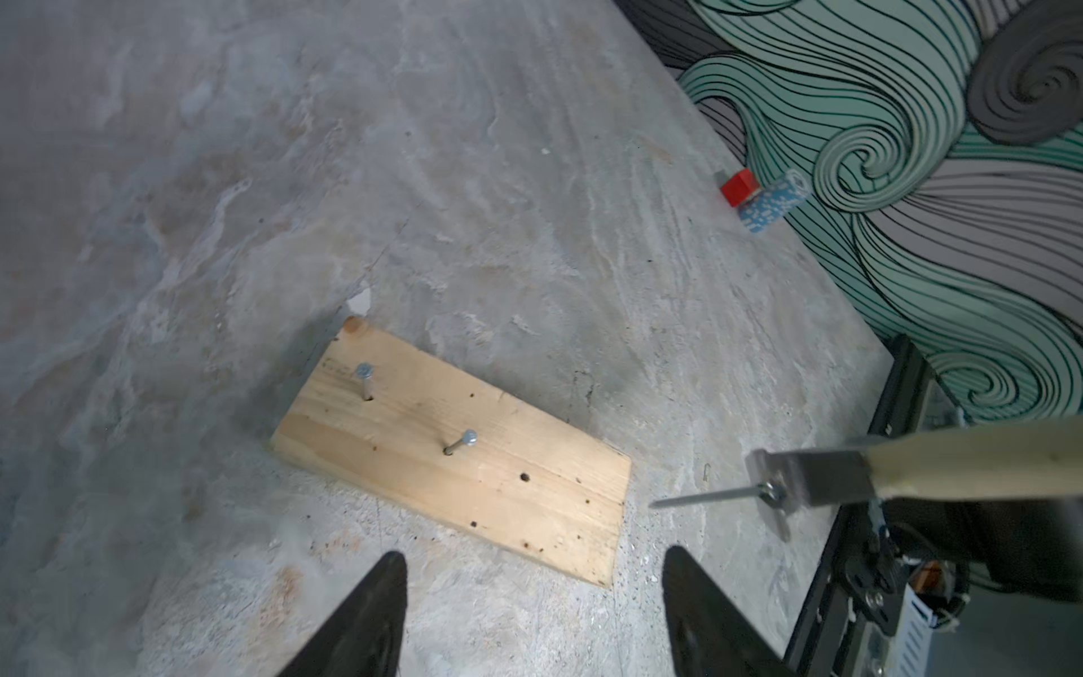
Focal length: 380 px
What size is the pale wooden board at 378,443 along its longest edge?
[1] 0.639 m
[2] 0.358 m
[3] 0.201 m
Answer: [3] 0.201 m
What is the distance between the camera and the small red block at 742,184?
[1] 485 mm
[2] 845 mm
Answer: [1] 485 mm
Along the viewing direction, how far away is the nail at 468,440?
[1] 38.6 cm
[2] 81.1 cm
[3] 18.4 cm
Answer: [3] 18.4 cm
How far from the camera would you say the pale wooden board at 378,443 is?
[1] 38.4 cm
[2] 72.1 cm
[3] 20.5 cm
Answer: [3] 20.5 cm
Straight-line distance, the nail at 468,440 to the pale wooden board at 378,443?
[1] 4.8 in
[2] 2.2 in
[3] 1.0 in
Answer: [2] 2.2 in
